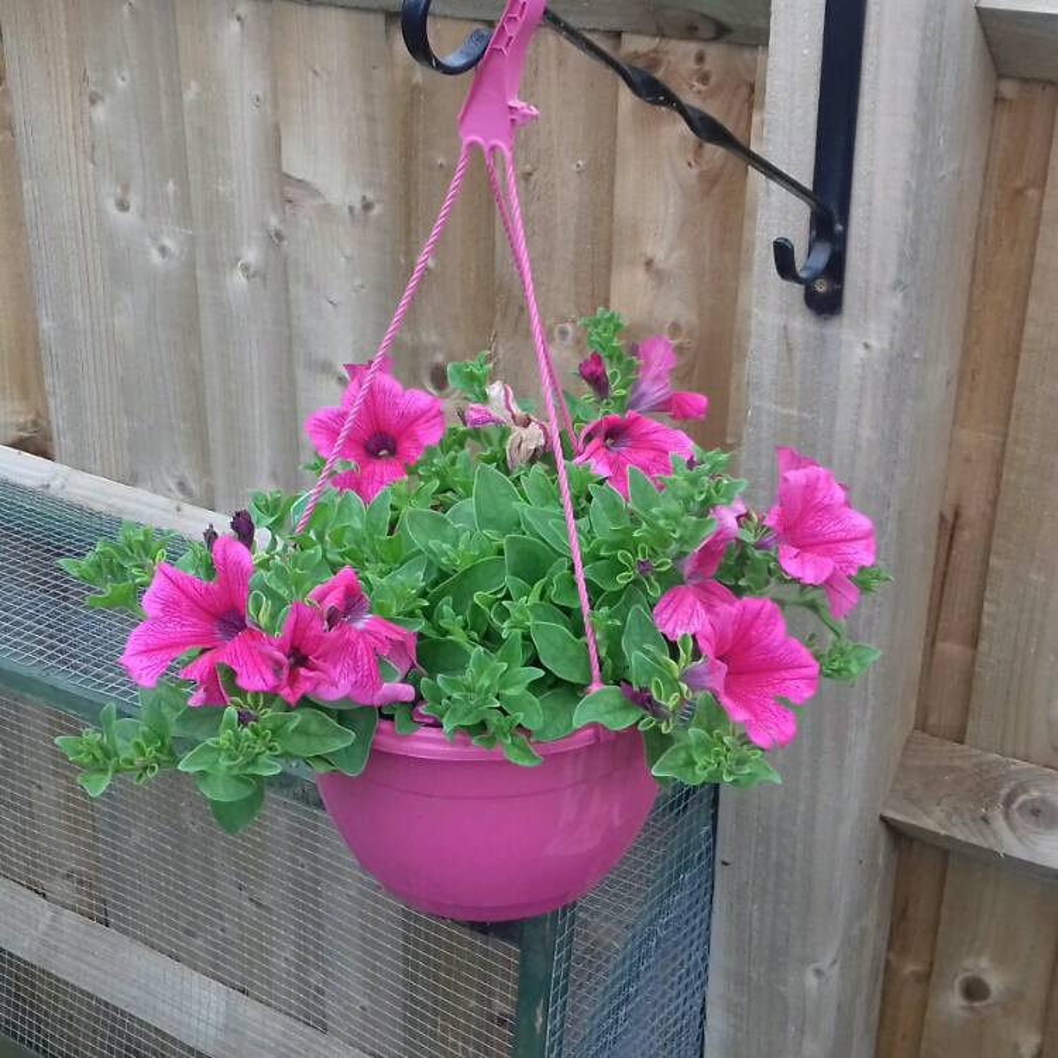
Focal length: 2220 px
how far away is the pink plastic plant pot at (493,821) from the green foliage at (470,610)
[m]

0.15

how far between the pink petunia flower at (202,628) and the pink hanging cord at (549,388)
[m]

0.29

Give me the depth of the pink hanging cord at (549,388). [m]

1.53

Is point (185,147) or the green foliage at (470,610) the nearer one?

green foliage at (470,610)

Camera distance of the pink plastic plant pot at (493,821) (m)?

1.57

